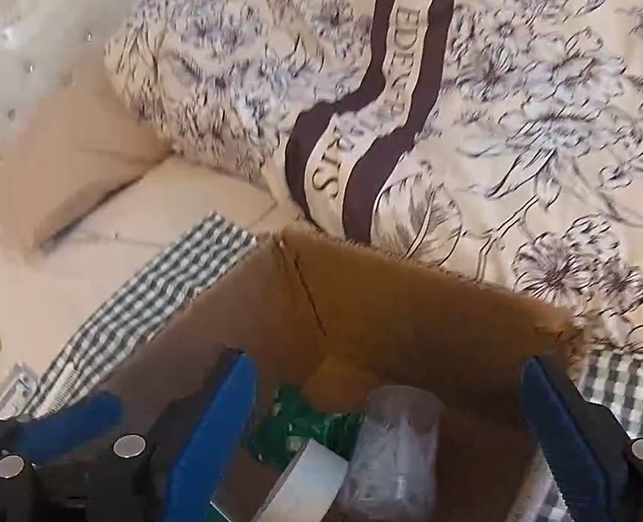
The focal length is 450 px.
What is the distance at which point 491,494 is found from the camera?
0.28m

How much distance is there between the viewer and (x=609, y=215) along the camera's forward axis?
0.34 m

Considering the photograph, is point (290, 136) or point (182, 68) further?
point (182, 68)

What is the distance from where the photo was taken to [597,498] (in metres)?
0.07

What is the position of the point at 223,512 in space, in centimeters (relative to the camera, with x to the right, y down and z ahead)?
(-6.5, 15.4, 24.5)

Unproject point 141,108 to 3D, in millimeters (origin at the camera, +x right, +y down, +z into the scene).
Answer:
(-332, -267, 740)

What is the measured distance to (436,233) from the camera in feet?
1.31

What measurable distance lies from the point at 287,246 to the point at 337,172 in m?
0.16

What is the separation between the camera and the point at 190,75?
0.63 metres

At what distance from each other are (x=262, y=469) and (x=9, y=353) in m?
0.42

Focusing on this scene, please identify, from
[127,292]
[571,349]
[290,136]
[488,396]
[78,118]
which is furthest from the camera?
[78,118]

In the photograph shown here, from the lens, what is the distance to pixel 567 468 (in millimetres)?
80

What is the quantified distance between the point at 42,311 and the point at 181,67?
418 mm

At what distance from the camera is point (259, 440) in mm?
352

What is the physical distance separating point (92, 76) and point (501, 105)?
83.4 centimetres

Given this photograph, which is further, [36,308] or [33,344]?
[36,308]

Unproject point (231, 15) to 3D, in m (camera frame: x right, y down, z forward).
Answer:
(-0.164, -0.406, 0.671)

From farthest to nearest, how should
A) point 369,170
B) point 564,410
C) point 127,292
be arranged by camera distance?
point 127,292 → point 369,170 → point 564,410

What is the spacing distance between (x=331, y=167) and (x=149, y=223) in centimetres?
33.4

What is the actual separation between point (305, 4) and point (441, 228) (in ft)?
1.60

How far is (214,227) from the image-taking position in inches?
22.87

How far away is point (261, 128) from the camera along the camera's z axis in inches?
20.17
